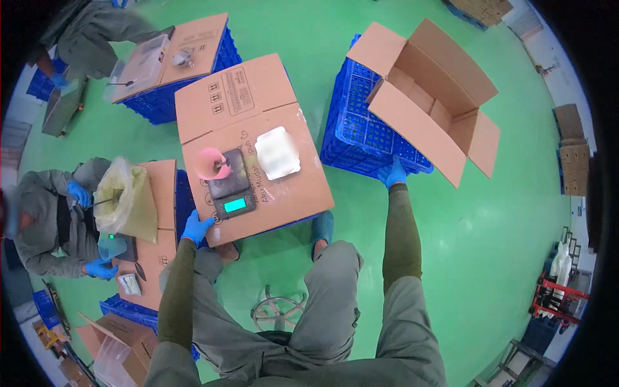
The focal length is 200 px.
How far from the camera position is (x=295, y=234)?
0.958m

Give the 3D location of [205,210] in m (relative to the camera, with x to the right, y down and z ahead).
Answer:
(-0.295, 0.029, 0.581)

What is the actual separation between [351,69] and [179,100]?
2.145 ft

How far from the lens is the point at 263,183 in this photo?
592mm

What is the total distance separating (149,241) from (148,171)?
254 millimetres

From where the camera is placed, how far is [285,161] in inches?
22.38

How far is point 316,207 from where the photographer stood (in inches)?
23.78

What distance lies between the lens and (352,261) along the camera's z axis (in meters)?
0.460

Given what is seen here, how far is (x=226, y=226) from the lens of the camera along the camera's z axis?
59.0 centimetres

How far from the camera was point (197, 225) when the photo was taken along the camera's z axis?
0.522m

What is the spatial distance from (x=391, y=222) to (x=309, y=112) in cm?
91.0

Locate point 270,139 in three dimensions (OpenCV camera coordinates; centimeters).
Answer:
(-8.5, -18.9, 57.9)

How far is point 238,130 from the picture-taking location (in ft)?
1.911

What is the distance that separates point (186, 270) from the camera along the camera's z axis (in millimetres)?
402

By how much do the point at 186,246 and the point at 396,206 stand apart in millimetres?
537

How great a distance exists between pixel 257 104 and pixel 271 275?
2.638ft

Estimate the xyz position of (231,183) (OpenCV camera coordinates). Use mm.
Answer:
(-194, -54, 556)
